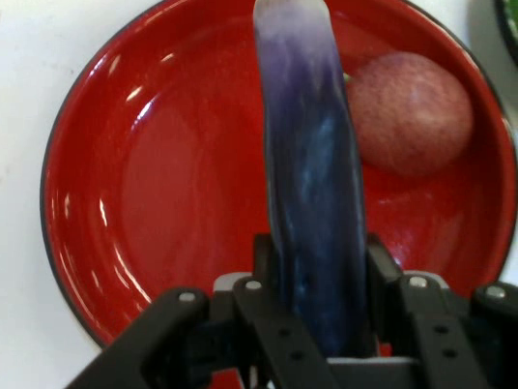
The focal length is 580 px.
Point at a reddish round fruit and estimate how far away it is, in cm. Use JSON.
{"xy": [407, 110], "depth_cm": 28.3}
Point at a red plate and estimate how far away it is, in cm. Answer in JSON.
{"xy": [152, 194], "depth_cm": 34.5}
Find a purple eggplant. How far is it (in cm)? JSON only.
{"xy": [310, 165], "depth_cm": 15.5}
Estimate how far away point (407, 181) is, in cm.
32.5
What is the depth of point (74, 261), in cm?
31.5
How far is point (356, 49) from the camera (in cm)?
34.8
